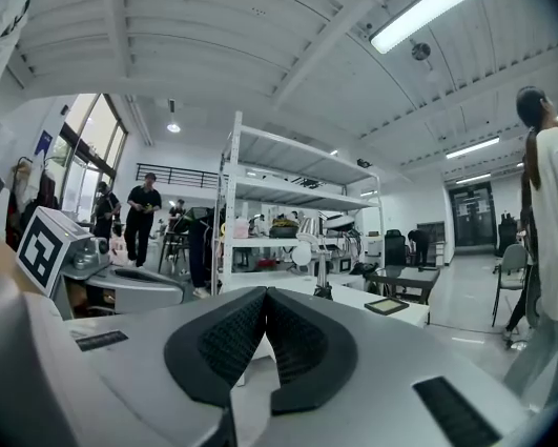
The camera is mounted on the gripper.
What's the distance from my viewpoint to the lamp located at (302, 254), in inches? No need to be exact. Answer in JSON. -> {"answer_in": 16}
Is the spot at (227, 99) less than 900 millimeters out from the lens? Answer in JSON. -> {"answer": false}
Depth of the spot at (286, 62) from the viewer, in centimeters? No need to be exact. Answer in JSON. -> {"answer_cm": 123}
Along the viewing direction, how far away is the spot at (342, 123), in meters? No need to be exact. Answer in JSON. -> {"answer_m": 2.28}
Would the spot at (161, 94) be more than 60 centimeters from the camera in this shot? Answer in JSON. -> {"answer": true}
